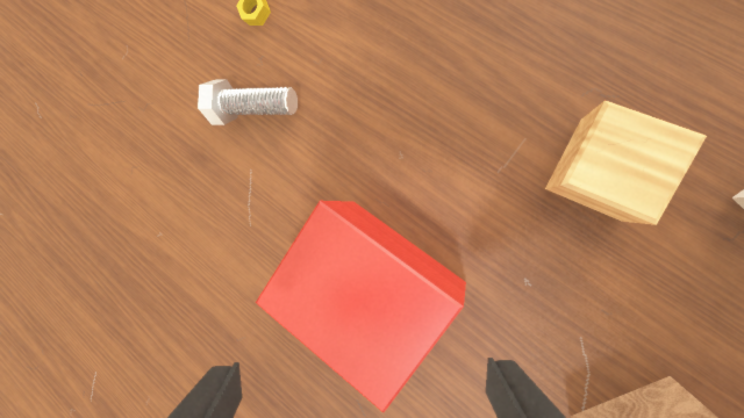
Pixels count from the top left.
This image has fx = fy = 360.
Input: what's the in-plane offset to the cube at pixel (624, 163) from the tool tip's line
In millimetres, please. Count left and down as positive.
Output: (-80, -53)
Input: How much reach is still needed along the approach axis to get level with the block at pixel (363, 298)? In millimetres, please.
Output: 31
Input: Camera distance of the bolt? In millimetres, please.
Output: 164
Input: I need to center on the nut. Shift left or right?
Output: left
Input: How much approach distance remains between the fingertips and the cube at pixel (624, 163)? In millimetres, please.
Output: 27
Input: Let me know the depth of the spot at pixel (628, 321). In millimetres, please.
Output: 137
